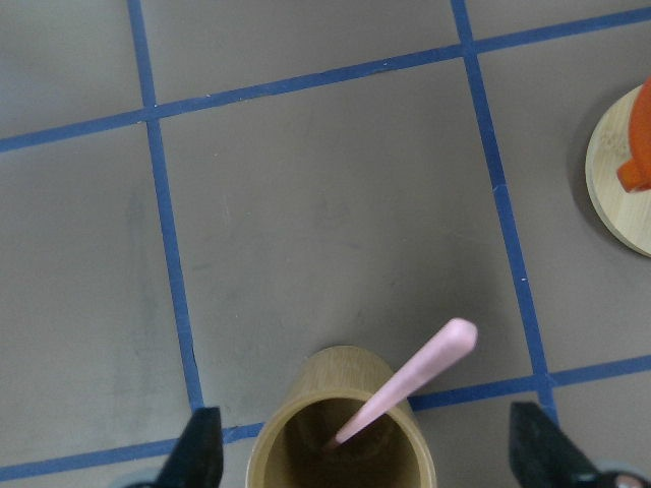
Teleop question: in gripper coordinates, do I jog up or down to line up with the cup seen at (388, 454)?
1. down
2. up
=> 1
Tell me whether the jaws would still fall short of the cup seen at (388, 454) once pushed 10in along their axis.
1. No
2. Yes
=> 1
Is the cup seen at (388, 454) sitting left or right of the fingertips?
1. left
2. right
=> 2
